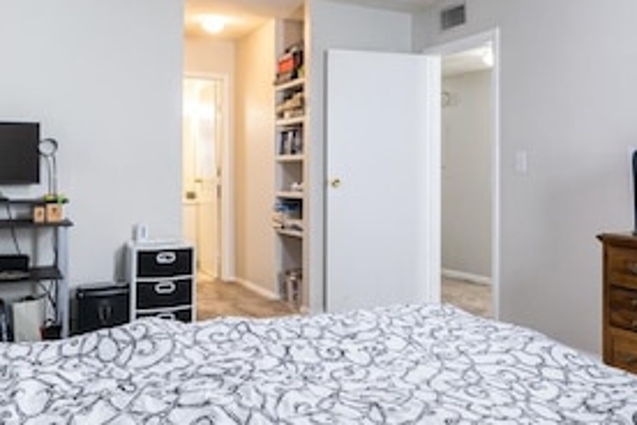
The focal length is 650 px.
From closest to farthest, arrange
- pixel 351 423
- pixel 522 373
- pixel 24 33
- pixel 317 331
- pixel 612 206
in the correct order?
pixel 351 423 → pixel 522 373 → pixel 317 331 → pixel 612 206 → pixel 24 33

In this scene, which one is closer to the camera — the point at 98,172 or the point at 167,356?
the point at 167,356

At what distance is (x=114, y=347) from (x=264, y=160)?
4.21 metres

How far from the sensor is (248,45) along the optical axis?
20.8ft

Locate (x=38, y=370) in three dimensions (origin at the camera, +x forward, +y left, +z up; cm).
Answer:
(159, 64, -36)

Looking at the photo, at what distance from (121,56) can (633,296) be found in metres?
3.46

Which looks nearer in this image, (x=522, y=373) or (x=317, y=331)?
(x=522, y=373)

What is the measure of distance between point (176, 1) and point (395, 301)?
106 inches

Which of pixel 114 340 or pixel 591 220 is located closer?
pixel 114 340

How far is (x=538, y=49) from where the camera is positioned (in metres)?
3.92

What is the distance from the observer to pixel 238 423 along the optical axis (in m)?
1.25

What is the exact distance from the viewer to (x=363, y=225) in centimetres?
492

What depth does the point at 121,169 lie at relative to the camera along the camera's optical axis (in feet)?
14.7

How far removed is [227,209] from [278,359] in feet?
17.0

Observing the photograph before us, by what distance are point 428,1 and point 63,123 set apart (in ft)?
9.00

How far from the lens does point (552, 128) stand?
12.6ft

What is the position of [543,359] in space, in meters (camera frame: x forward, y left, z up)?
(1.58, -0.57, -0.37)

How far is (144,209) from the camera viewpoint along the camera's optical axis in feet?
14.9

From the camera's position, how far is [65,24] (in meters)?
4.28

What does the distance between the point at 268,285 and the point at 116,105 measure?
2.13m

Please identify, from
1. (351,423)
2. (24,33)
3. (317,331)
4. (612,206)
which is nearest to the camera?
(351,423)

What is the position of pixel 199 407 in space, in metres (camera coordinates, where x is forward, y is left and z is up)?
(1.31, 0.22, -0.38)

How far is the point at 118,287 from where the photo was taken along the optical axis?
4172 mm
